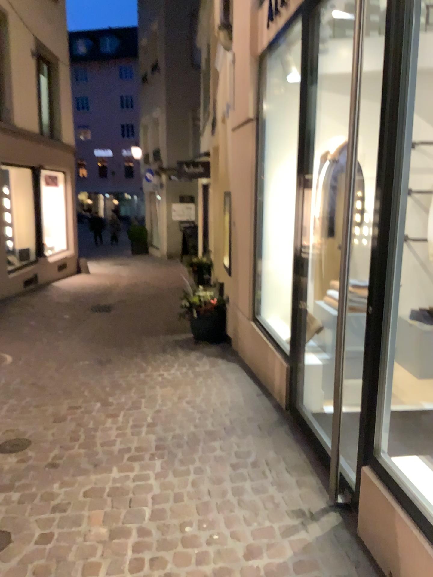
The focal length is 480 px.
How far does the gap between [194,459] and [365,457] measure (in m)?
1.02

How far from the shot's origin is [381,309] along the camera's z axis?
6.08 feet

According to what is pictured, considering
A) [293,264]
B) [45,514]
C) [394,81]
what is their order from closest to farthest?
[394,81], [45,514], [293,264]

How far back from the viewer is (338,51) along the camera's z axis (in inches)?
148

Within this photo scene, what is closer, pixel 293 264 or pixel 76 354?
pixel 293 264

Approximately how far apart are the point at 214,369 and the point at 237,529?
7.32ft

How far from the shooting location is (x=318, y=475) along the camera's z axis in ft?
8.23

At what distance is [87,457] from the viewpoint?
2750mm

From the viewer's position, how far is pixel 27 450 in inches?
113

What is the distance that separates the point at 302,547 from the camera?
194 centimetres

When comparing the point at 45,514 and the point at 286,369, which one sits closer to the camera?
the point at 45,514

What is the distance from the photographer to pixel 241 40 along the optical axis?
150 inches

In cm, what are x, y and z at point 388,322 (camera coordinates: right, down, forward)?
(66, 15, 184)

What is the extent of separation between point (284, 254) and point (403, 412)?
1.58 metres

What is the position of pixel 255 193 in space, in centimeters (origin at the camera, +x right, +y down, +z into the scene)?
(35, -78, 429)

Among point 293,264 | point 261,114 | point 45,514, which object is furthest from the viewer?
point 261,114

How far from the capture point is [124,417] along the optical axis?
3.29 m

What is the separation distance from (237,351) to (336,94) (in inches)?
93.3

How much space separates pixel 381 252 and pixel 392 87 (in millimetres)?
591

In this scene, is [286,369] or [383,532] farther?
[286,369]

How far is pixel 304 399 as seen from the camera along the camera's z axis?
10.8ft

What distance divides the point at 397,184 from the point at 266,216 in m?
2.54

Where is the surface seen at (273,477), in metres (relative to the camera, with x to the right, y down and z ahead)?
(0.30, 1.01, 2.49)
